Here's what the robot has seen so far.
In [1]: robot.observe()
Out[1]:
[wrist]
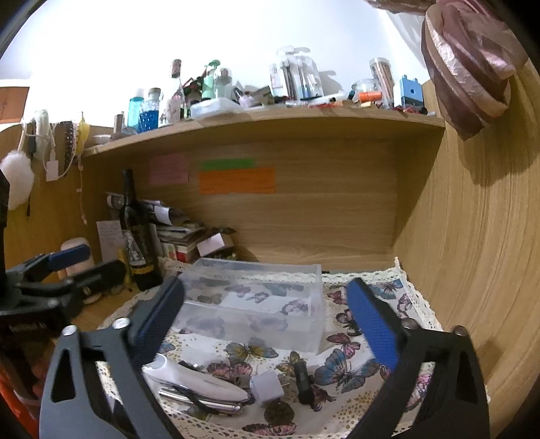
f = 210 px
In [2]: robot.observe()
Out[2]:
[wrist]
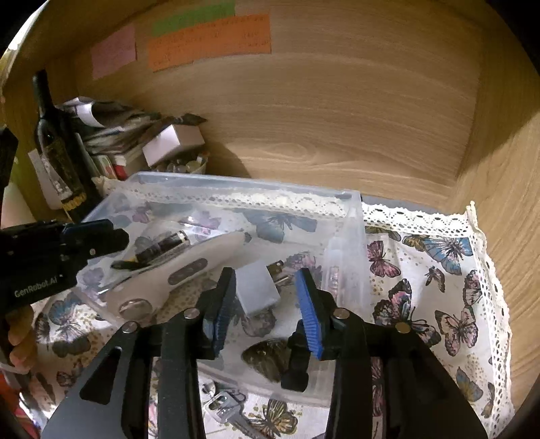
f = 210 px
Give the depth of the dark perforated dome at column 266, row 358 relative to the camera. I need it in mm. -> 134mm
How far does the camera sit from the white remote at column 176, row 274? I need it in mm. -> 167mm
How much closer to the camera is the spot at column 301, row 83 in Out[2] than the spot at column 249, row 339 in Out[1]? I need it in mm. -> 51mm
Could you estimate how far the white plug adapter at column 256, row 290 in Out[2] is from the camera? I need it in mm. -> 148mm
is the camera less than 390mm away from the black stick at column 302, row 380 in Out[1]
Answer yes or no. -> Yes
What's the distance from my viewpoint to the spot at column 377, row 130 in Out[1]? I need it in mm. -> 312mm
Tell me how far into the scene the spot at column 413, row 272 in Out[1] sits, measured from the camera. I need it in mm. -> 346mm
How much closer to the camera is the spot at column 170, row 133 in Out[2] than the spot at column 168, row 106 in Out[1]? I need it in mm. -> 70mm
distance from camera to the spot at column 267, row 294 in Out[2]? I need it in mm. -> 147mm
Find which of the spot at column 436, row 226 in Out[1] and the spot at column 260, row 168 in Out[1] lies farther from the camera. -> The spot at column 260, row 168 in Out[1]
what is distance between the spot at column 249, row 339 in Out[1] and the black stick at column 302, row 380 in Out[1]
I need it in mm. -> 107mm
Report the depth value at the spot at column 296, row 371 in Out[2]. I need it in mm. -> 120mm
